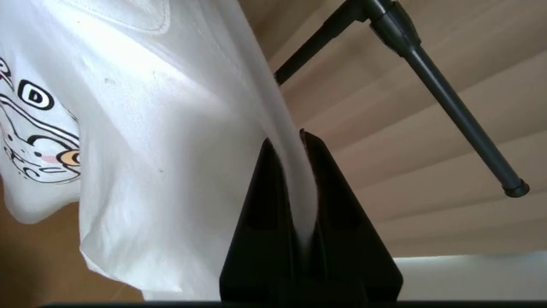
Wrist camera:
The photo places the spot at pixel (426, 275) at a depth of 893 mm.
In this image, the depth of the spot at pixel (32, 290) is roughly 853 mm.
The segment joining the spot at pixel (426, 275) and the spot at pixel (41, 242) has a length of 1275 mm.
The estimated distance from the spot at pixel (60, 241) to the spot at pixel (62, 293) is 170 mm.
The spot at pixel (62, 293) is at a depth of 884 mm.
Between the spot at pixel (32, 290) and the spot at pixel (68, 238), the distance is 171 mm.
